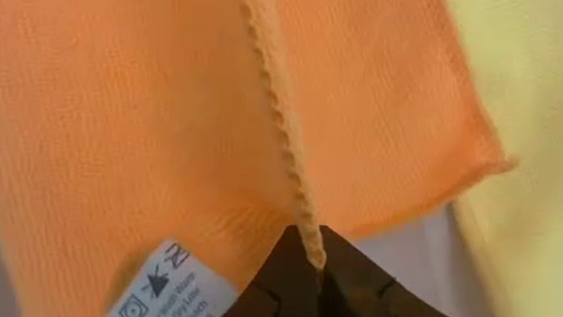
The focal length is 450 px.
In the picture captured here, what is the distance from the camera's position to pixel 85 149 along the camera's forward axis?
5.35 inches

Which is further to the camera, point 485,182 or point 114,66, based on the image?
point 485,182

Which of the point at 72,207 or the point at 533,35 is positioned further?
the point at 533,35

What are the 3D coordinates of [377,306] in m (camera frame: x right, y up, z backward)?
(0.014, -0.022, -0.066)

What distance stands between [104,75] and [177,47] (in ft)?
0.079

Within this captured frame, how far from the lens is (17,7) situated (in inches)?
5.24

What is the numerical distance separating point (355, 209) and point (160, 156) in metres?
0.069

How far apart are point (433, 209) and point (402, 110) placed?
39 millimetres

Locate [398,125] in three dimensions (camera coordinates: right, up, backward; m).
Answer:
(0.042, 0.012, -0.163)

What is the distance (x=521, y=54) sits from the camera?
0.578 feet

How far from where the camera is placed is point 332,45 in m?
0.159

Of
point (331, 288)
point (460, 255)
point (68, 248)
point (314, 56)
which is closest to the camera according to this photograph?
point (331, 288)

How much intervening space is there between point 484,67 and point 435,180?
47 mm

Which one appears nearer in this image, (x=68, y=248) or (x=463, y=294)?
(x=68, y=248)

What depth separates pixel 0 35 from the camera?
0.132m

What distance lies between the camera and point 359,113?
0.160 m

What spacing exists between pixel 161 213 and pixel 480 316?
0.131 meters

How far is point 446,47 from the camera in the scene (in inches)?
6.62

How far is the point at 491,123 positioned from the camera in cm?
17.3

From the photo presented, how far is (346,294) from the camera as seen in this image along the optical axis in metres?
0.071

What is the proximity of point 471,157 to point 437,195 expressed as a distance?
0.020 metres

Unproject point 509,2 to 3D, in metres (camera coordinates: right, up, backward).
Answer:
(0.086, 0.059, -0.174)

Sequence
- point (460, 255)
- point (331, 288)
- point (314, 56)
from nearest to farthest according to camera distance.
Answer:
point (331, 288) < point (314, 56) < point (460, 255)
